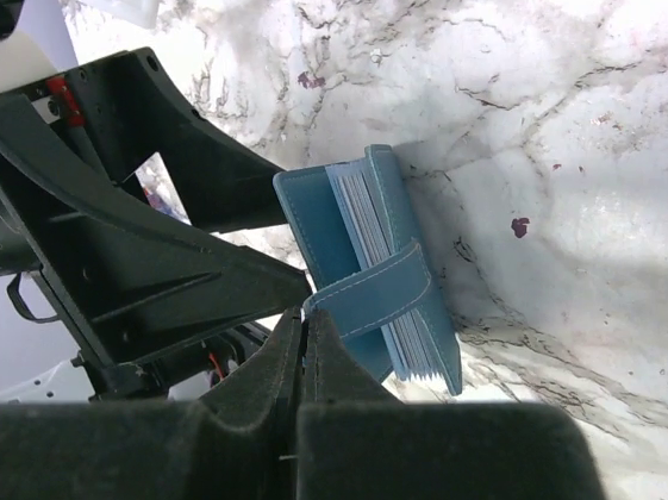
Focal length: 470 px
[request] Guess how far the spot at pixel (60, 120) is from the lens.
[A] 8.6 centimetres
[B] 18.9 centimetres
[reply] [B]
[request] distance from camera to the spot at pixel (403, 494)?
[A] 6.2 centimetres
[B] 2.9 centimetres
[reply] [B]
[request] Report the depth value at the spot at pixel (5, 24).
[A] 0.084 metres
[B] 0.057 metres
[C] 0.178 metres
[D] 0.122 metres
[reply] [C]
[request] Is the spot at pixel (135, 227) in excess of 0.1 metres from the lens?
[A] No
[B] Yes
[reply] [B]
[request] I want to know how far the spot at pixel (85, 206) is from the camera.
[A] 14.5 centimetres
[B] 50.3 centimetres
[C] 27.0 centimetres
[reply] [A]
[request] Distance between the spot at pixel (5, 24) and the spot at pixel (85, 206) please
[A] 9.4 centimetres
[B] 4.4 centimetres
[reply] [A]
